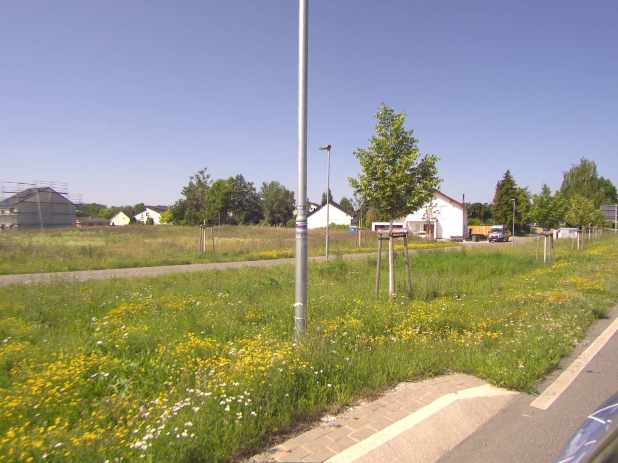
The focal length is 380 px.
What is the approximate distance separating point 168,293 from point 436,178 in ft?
21.9

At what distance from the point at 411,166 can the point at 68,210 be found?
85.5 metres

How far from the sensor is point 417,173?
30.1ft

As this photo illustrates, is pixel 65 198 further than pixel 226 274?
Yes

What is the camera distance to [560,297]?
7.86 m

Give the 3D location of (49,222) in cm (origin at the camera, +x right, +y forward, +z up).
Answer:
(-5142, 7396, 173)

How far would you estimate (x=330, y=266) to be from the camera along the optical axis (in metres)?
15.1

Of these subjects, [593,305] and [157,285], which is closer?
[593,305]

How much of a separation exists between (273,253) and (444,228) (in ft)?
167

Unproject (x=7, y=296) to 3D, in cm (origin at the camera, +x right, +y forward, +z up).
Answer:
(-583, 721, -122)

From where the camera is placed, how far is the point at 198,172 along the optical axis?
797 inches

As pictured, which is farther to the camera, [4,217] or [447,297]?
[4,217]

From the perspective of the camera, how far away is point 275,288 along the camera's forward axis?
35.3 ft

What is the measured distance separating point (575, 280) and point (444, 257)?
11.1m

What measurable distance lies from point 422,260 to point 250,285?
12.4 meters

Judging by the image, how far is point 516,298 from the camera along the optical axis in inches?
320

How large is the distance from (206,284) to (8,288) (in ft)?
15.8

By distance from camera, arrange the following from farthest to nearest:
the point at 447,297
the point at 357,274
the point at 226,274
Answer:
the point at 357,274
the point at 226,274
the point at 447,297

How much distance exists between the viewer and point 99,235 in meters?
48.7

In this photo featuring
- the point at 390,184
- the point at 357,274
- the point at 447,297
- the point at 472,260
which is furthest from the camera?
the point at 472,260

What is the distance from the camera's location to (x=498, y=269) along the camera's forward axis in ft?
56.9

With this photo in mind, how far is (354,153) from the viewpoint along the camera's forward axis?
30.7ft

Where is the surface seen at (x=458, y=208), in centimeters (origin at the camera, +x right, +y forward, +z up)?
(2476, 6453, 359)
